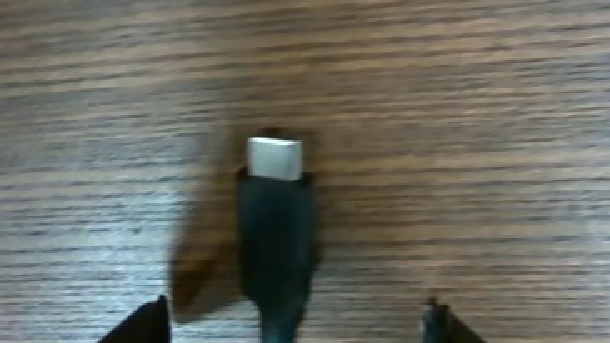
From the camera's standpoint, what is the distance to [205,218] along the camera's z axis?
9.3 cm

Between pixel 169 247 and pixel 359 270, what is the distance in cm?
3.4

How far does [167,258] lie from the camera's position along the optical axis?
98 millimetres

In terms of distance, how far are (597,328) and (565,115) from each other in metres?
0.04

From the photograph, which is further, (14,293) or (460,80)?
(14,293)

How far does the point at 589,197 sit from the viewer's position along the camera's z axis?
8.5 centimetres

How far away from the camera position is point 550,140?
8.2 cm

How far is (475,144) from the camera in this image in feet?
0.27

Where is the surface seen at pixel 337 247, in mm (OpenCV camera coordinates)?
(5, 13, 93)

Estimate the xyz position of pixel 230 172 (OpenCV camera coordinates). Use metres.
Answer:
(-0.012, 0.000, 0.089)

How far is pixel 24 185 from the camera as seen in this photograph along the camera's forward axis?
9.4 centimetres

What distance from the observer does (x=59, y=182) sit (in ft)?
0.31

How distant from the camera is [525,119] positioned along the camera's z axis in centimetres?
8.1

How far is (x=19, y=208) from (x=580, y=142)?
9.4 centimetres

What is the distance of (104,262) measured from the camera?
99 millimetres

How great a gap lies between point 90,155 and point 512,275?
0.07 meters

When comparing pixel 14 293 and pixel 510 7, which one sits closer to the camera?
pixel 510 7

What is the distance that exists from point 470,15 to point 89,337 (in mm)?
91

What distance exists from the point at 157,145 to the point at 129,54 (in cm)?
1.6

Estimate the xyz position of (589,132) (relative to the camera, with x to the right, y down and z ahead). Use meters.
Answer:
(0.042, -0.006, 0.081)
